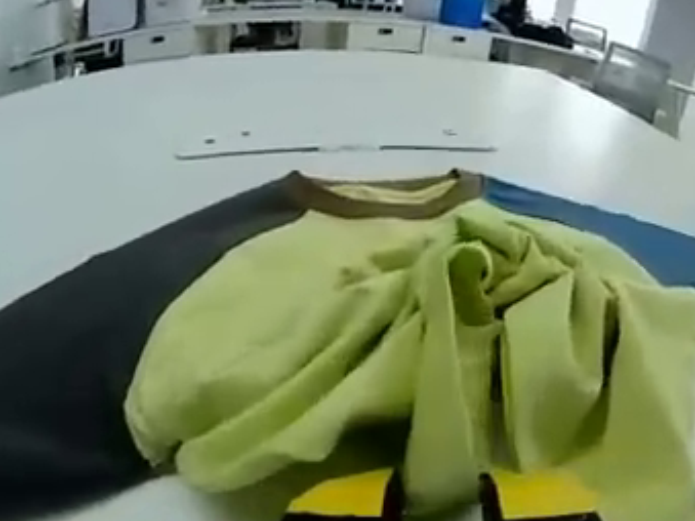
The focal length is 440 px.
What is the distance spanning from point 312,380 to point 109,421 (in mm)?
83

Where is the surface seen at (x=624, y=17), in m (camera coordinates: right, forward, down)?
(3.194, 3.935, -3.142)

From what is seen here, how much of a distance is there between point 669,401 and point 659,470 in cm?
2.7

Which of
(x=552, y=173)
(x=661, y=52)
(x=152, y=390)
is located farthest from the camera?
(x=661, y=52)

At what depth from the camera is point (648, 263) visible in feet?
0.774

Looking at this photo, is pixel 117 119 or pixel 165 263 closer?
pixel 165 263

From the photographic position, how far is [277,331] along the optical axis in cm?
15.9

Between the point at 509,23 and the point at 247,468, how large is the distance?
2.888 m

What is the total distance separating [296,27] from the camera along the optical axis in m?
4.355

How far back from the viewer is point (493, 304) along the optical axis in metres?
0.154

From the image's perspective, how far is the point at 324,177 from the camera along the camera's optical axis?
0.317 metres

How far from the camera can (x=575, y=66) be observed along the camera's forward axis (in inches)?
99.43

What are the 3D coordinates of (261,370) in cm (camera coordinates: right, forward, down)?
(-2.8, 13.3, 3.4)

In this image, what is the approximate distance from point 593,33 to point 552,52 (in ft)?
6.510

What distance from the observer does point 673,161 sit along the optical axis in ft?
1.518

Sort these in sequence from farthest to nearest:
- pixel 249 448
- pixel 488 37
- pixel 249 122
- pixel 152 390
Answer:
pixel 488 37 > pixel 249 122 > pixel 152 390 > pixel 249 448

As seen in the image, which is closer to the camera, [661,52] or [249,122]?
[249,122]

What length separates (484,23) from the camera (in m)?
2.280

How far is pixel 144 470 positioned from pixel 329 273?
0.117 metres

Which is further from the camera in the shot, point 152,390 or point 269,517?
point 152,390

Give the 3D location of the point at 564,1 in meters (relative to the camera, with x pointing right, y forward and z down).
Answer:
(2.837, 4.796, -3.800)

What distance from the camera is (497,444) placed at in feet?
0.431

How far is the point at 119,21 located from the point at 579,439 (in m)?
2.431
